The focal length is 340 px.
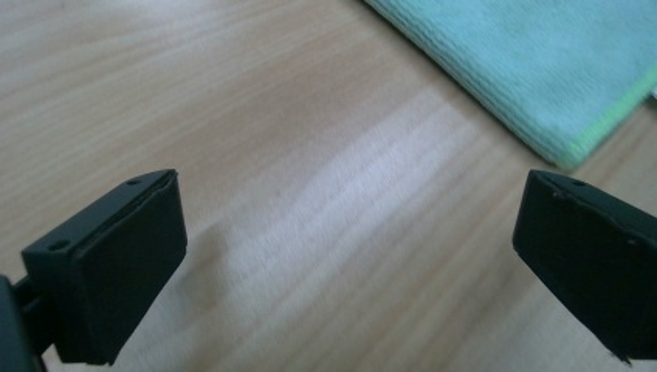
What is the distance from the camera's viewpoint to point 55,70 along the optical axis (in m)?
0.13

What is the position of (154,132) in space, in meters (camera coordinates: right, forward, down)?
(-0.064, 0.123, -0.020)

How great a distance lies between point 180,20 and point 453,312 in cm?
15.9

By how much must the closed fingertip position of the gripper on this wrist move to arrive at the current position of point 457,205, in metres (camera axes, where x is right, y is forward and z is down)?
(0.035, 0.005, 0.000)

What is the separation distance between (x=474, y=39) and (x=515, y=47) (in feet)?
0.06

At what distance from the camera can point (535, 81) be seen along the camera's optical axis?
0.435 feet

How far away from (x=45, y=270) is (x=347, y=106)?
10.6 cm

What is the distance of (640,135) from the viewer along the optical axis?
134mm

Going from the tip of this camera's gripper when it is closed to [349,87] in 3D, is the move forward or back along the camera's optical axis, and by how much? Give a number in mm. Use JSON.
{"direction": "forward", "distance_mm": 24}

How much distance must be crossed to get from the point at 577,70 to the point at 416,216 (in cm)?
9.4

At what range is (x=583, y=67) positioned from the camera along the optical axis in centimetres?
13.7

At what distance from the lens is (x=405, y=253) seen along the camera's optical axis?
109mm

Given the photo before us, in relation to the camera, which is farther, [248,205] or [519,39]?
[519,39]

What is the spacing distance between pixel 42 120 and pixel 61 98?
0.035 ft

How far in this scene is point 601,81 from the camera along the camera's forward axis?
0.439ft

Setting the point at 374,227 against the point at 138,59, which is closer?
the point at 374,227

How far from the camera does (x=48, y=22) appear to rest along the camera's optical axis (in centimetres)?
14.3

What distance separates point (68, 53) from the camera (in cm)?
13.7

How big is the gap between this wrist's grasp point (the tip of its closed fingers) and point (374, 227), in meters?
0.009

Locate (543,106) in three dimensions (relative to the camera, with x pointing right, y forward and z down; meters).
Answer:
(0.083, 0.127, -0.030)

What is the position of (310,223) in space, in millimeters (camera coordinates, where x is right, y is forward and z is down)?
(-5, 112, 13)

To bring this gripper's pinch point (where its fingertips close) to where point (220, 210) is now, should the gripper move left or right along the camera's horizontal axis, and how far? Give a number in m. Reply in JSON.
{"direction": "left", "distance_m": 0.046}

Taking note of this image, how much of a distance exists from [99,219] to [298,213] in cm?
6.1

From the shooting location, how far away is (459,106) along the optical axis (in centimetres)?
13.6

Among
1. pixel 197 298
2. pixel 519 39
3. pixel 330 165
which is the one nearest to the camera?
pixel 197 298

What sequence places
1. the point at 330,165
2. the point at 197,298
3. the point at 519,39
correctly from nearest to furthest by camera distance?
the point at 197,298 → the point at 330,165 → the point at 519,39
